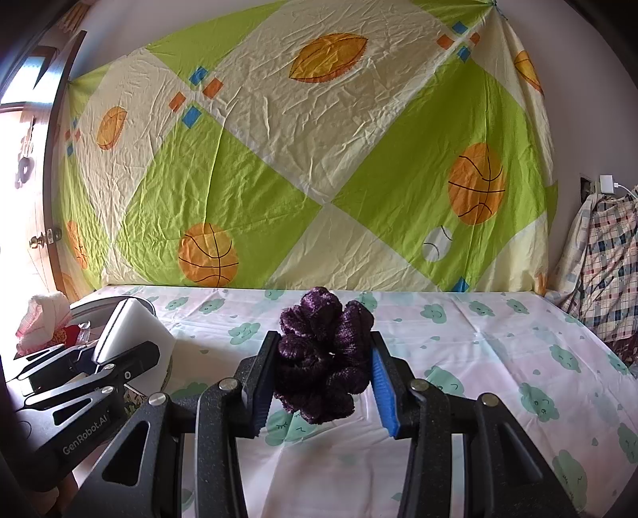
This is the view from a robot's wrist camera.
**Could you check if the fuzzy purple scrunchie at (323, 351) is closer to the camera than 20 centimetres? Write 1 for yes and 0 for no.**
1

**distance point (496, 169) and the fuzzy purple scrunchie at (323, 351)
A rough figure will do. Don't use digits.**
forty-nine centimetres

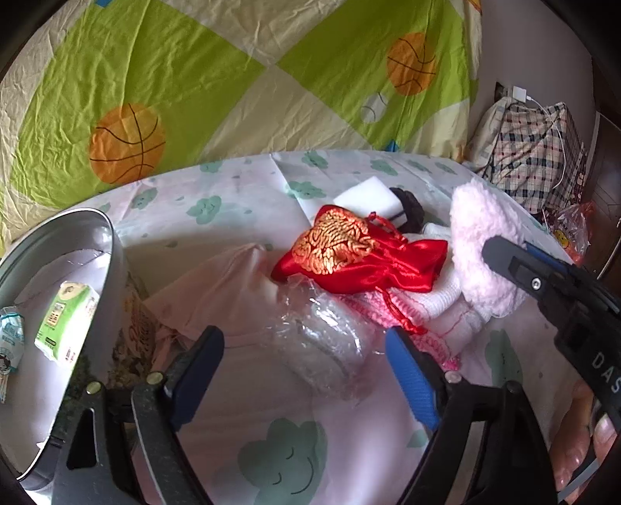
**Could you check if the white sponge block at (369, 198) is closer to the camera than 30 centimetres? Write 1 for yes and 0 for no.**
1

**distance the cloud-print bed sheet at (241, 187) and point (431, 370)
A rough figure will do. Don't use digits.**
thirty centimetres

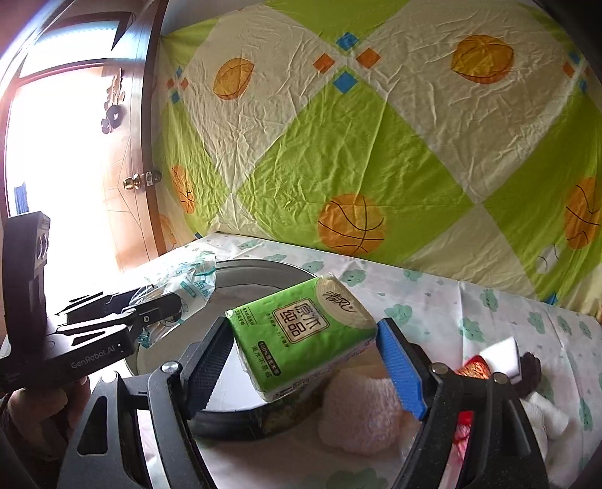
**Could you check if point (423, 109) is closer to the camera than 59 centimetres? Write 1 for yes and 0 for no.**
1

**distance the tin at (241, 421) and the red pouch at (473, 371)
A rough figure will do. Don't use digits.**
twenty-three centimetres

